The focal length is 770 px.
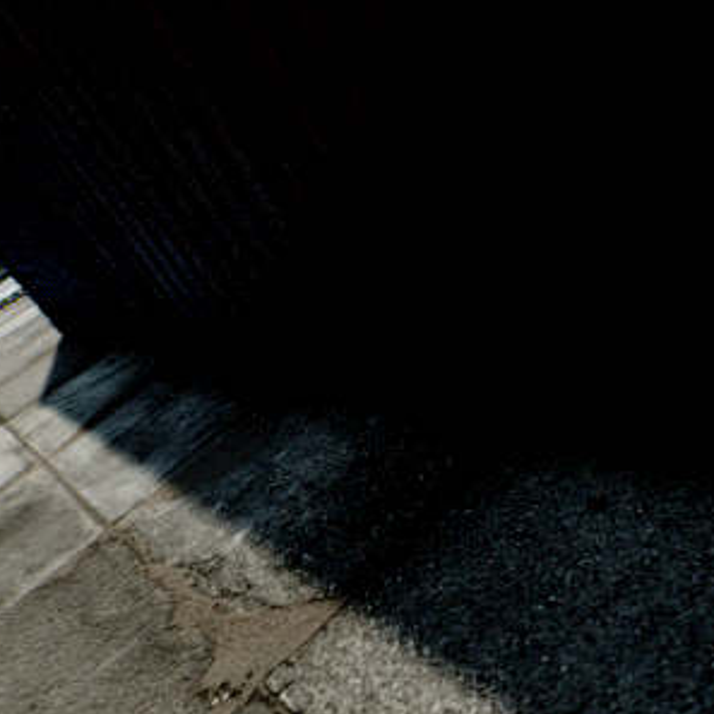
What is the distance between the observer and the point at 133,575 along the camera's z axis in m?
3.32

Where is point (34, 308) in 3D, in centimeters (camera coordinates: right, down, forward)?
(-541, -62, 1446)

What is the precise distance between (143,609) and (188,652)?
0.51m

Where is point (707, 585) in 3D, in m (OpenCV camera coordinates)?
(0.82, 0.53, 1.64)

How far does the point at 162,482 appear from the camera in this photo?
13.5ft

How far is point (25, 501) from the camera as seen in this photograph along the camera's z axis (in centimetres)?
507

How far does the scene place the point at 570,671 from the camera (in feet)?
5.38

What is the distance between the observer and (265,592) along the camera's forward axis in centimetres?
265

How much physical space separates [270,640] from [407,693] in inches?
26.0

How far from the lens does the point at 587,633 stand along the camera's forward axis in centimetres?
171

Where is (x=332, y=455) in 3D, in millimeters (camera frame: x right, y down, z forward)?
(-90, 447, 3305)

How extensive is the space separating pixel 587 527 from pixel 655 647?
0.50m

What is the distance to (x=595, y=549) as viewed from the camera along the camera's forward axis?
195 centimetres

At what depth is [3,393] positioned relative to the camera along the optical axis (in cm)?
887

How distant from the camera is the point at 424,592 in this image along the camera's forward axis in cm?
218
